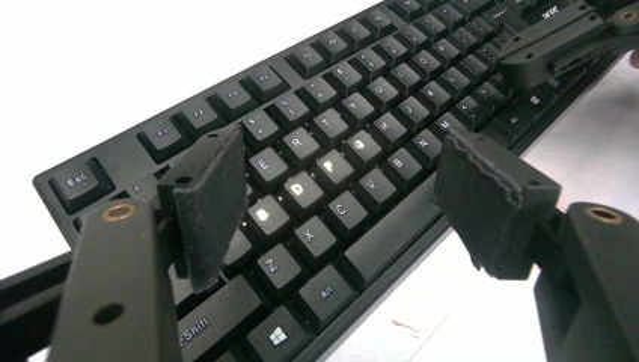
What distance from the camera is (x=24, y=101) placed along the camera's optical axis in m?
0.167

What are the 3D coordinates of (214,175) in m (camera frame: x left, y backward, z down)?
(0.027, -0.085, -0.001)

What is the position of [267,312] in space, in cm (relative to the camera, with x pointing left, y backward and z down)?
(2.0, -12.4, 5.0)

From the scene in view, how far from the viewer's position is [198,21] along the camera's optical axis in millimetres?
210

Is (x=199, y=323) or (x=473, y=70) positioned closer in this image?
(x=199, y=323)

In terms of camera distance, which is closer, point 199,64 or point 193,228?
point 193,228

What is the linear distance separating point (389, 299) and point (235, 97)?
0.390 feet

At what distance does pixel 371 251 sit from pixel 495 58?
5.83 inches

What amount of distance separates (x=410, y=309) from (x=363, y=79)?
0.118 meters

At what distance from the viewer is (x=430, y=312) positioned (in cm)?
14.6

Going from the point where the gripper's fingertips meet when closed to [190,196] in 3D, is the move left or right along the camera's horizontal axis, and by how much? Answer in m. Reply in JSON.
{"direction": "left", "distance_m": 0.034}

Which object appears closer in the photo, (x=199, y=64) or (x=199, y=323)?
(x=199, y=323)

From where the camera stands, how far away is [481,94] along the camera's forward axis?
0.604 feet

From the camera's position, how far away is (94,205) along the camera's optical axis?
0.132 m

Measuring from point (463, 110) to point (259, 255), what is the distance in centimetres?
13.0

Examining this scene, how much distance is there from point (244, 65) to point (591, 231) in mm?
185

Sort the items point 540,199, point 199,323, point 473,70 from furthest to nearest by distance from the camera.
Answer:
point 473,70
point 199,323
point 540,199

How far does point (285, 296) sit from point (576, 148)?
0.658 ft

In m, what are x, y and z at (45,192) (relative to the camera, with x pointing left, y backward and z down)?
(0.111, -0.132, 0.004)

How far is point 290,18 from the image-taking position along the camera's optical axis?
22.4 cm

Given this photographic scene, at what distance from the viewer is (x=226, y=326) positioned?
11.7 centimetres

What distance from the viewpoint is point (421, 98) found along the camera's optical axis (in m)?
0.179

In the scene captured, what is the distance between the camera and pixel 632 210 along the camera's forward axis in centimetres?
18.7

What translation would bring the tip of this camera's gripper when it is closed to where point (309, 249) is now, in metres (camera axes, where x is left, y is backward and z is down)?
(0.009, -0.024, 0.032)

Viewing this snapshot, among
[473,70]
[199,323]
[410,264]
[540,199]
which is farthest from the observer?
[473,70]

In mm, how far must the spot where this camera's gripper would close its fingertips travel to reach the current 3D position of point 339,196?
38

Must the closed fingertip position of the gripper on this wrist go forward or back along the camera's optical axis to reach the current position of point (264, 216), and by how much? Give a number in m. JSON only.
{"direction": "forward", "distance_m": 0.028}
